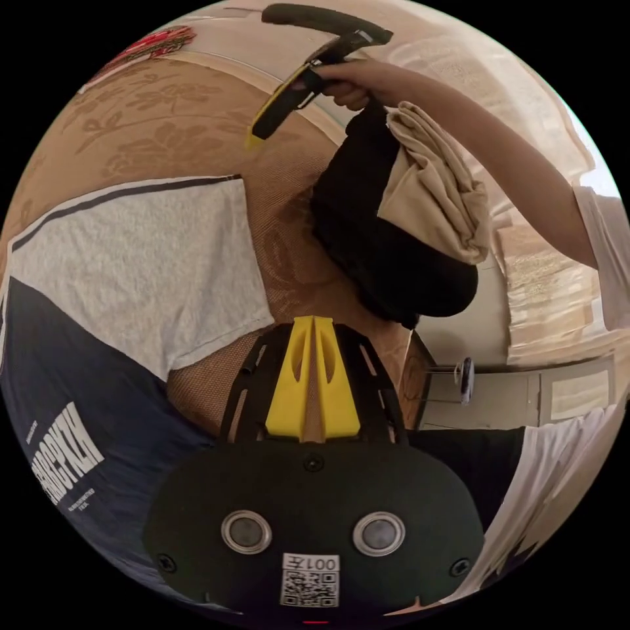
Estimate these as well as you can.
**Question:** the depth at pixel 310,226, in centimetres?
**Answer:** 26.2 centimetres.

